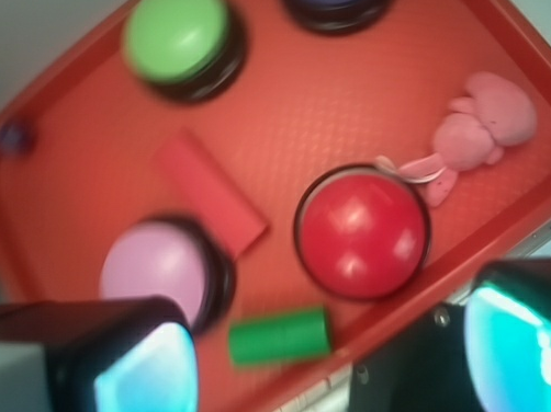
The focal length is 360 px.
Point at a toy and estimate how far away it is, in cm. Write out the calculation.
Position in the image: (493, 118)
Endpoints: (425, 182), (519, 88)
Size in pixels = √((519 − 425)² + (182 − 88)²) = 133 px
Physical size ≈ 8.1 cm
Depth = focal length × physical size ÷ size in pixels = 360 × 8.1 ÷ 133 = 21.9 cm
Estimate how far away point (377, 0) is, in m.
0.245
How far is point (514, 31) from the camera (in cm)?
23.7
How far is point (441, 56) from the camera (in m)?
0.253
